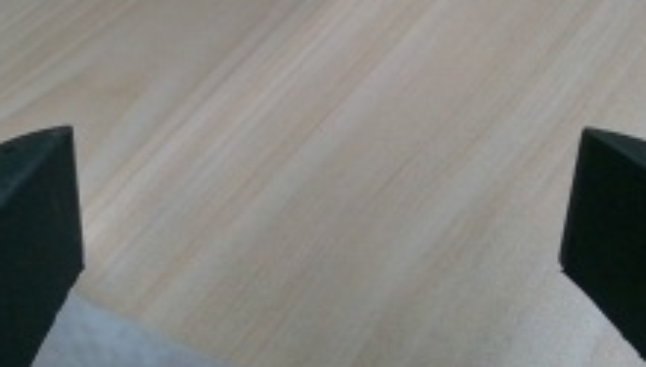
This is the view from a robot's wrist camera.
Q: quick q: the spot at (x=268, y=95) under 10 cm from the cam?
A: no
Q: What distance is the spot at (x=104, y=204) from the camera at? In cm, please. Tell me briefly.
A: Estimated at 16.4 cm.
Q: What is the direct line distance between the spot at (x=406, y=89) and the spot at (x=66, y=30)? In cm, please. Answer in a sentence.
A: It's about 10.8 cm.
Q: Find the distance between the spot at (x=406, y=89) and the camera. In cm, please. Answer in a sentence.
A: I'd say 18.4 cm.
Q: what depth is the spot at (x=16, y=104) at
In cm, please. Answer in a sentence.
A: It's about 17.8 cm away.
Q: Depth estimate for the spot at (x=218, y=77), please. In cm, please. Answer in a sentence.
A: The camera is 18.4 cm from the spot at (x=218, y=77).
